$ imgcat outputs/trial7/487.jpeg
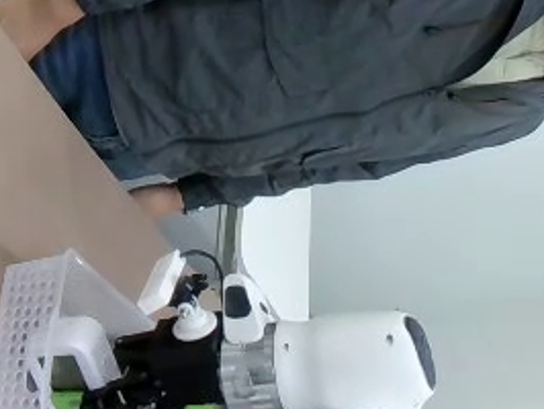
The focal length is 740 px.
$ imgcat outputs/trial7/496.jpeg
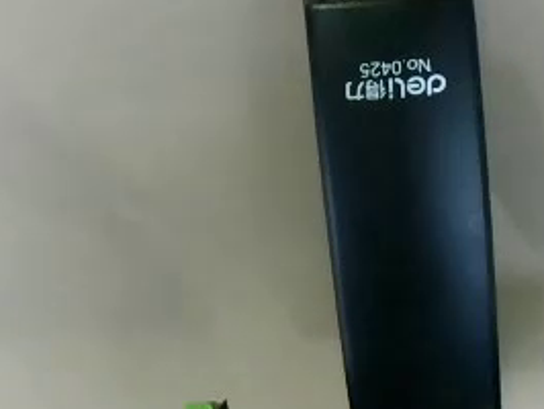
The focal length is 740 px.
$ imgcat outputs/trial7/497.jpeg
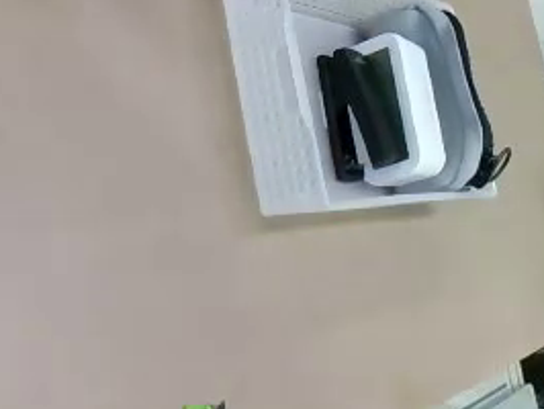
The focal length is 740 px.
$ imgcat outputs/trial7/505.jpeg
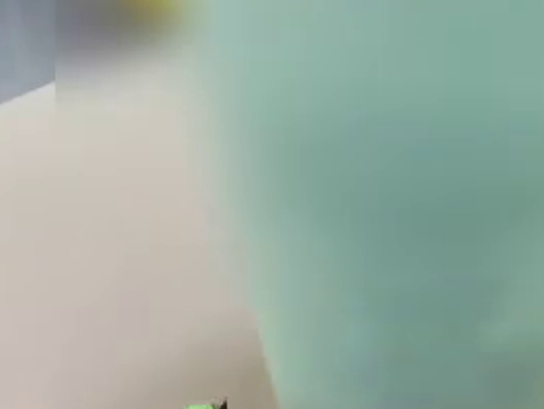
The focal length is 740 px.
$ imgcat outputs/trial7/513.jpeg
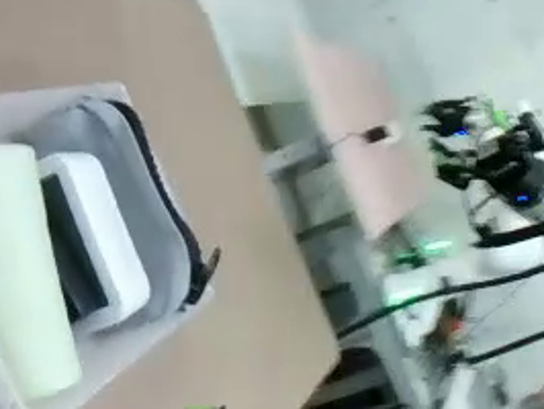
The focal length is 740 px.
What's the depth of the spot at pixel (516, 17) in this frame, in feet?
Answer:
10.2ft
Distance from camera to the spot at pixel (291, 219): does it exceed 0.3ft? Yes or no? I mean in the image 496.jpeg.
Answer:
yes
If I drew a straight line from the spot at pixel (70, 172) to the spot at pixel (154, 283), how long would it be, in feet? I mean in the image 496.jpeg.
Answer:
0.1ft
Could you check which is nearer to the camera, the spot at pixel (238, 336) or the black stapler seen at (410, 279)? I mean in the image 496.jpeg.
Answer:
the black stapler seen at (410, 279)
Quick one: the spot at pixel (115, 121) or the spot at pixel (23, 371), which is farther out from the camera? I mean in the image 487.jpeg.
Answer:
the spot at pixel (115, 121)
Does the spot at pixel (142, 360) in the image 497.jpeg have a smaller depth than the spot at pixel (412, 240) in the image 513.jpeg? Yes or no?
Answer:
yes
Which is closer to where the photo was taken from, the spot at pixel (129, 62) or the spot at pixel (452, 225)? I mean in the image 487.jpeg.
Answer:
the spot at pixel (129, 62)
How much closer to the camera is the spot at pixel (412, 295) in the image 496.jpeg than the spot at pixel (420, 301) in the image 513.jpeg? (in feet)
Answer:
6.5ft
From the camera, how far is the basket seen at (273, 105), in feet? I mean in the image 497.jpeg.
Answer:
1.9ft
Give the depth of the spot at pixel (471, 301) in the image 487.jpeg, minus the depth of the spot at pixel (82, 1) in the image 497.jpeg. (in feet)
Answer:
9.7ft
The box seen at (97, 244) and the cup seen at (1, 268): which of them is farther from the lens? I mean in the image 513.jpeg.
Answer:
the box
